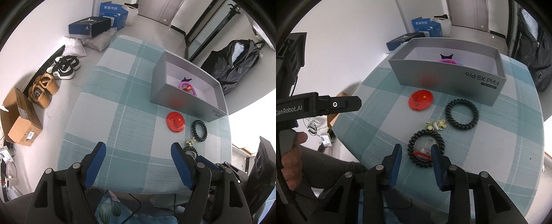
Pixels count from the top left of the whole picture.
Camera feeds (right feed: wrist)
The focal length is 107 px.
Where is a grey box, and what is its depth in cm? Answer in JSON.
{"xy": [448, 81], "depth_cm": 14.6}
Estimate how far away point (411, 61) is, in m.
0.140
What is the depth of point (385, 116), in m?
0.182
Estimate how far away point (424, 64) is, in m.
0.136
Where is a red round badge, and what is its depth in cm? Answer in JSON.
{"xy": [421, 101], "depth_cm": 17.0}
